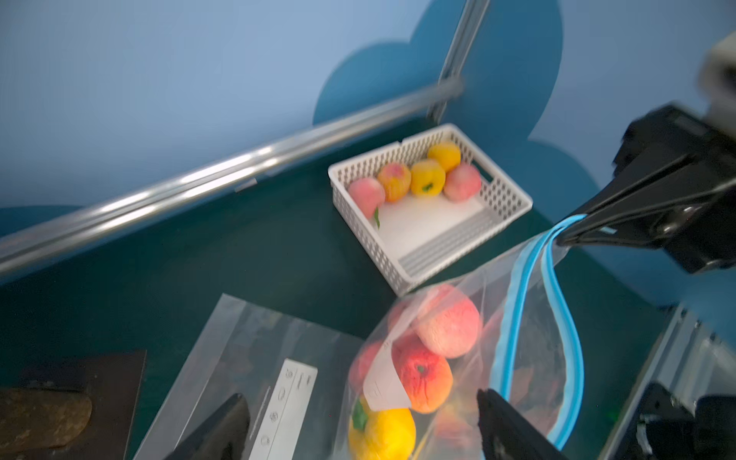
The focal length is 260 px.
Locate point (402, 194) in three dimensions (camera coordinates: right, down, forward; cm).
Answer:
(7.9, -10.0, 52.9)

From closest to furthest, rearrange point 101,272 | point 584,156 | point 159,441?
point 159,441 < point 101,272 < point 584,156

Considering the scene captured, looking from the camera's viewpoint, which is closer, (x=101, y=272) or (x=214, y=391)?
(x=214, y=391)

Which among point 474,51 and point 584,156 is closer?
point 584,156

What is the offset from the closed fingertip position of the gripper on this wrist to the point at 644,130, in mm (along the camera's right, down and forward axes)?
(200, -129, 88)

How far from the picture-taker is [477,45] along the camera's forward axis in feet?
1.93

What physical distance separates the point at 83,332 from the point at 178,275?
5.05 inches

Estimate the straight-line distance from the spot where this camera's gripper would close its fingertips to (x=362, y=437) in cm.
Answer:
18.8

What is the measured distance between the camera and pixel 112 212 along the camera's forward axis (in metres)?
0.37

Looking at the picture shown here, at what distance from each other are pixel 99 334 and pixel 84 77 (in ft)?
1.00

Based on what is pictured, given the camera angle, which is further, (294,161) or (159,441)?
(294,161)

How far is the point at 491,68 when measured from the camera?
1.925 feet

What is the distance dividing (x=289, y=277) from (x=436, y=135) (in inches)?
16.94

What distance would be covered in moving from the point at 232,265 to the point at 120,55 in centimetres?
27.8

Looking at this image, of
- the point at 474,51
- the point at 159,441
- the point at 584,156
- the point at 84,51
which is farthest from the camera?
the point at 474,51

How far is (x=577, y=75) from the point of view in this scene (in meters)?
0.48

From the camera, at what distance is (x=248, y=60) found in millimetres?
385

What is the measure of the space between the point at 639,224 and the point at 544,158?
0.50 meters

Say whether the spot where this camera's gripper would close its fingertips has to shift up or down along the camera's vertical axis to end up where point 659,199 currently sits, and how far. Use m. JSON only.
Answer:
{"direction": "up", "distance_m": 0.078}

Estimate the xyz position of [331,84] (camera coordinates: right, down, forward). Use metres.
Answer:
(-0.062, -0.292, 0.496)

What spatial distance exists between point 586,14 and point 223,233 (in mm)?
714

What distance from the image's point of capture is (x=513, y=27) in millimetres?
522

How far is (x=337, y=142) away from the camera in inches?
21.71

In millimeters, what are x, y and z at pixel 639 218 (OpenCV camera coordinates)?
(190, -19, 176)

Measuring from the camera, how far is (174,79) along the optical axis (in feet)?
1.13

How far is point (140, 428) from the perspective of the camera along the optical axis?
12.57 inches

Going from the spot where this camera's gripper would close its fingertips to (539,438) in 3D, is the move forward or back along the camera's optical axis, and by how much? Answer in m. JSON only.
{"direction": "back", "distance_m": 0.026}
